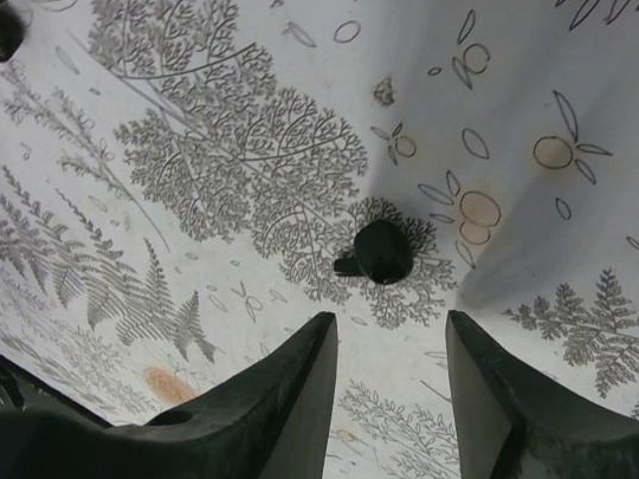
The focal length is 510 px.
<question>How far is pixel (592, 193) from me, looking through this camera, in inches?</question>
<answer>4.3</answer>
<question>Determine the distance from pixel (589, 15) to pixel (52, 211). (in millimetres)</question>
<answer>220</answer>
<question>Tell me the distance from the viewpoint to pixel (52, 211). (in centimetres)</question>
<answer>23.6</answer>
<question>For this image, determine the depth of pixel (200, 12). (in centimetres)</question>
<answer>13.5</answer>
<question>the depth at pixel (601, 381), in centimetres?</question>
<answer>13.7</answer>
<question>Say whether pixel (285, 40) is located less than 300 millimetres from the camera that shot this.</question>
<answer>Yes.</answer>
